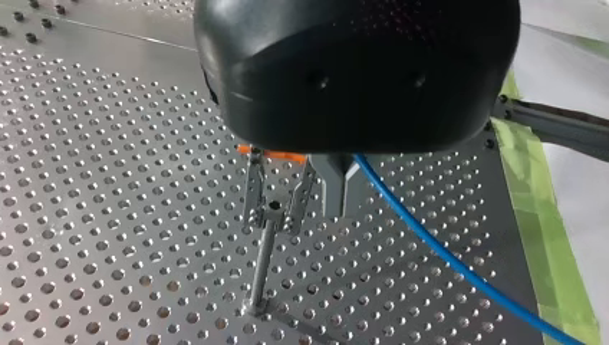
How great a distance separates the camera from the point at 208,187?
0.377 metres

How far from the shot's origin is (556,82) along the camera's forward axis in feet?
1.931

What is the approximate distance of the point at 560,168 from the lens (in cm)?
47.0

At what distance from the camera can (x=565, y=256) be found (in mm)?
400

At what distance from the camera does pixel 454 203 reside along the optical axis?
418 mm

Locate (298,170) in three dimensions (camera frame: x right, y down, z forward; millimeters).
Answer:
(-11, -15, 407)

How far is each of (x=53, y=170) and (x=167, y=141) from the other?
0.308 feet

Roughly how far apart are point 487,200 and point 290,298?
0.736ft

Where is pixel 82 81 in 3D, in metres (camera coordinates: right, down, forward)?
(-0.223, -0.103, 0.430)

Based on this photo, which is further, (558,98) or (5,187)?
(558,98)

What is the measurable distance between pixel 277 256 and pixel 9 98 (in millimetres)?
289

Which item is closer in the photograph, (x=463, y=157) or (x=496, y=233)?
(x=496, y=233)

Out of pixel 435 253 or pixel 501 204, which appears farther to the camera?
pixel 501 204

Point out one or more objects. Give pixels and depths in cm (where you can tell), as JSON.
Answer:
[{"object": "black housing", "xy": [359, 74]}, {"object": "clip", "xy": [270, 219], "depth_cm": 23.0}]

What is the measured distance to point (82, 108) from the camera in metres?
0.408

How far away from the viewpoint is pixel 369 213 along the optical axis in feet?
1.281

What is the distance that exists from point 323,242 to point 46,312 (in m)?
0.203

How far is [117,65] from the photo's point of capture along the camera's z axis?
0.454 m
